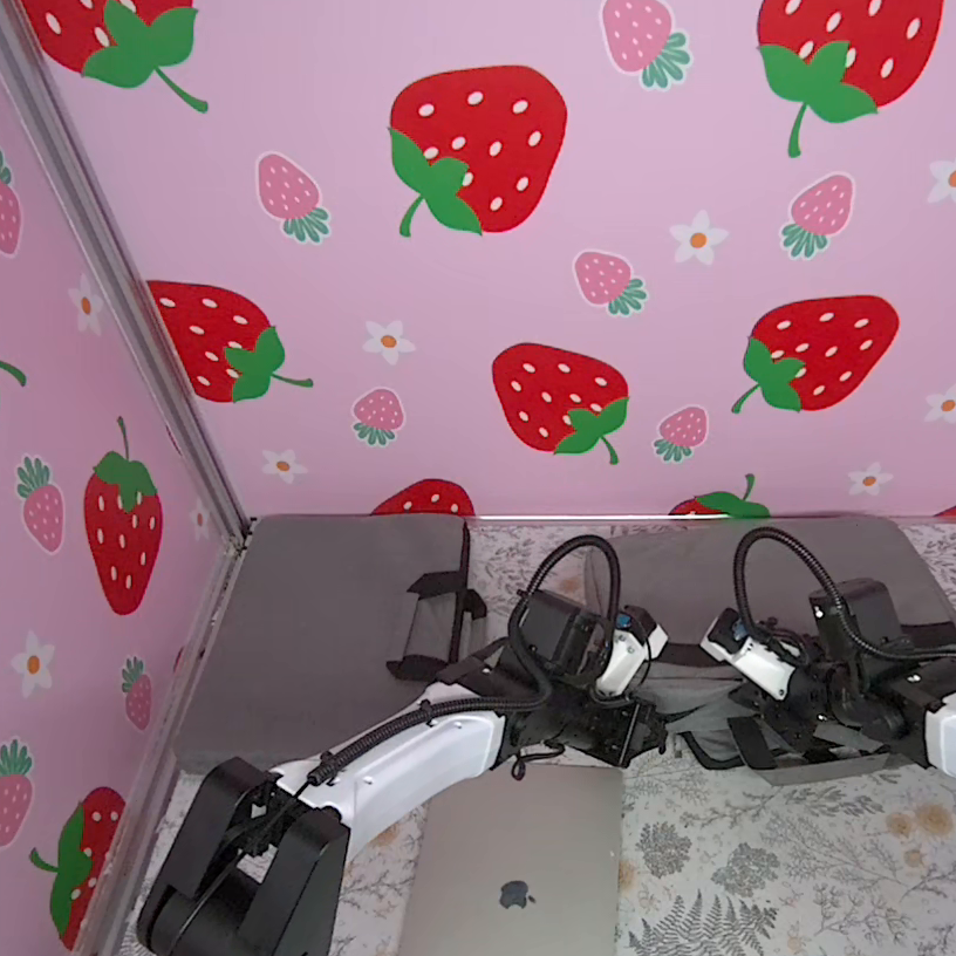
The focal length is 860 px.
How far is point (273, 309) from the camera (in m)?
1.015
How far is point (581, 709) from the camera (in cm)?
76.3
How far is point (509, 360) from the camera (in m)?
1.067
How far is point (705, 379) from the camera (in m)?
1.100
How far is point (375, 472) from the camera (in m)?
1.205
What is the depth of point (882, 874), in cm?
91.1
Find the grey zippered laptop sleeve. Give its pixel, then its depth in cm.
(320, 618), 109.7 cm
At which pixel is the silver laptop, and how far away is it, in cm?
(505, 948), 86.8 cm
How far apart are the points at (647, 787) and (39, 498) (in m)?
0.698
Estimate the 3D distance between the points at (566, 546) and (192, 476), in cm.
69.3
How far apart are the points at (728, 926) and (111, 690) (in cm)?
74.2
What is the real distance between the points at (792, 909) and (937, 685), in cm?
35.4
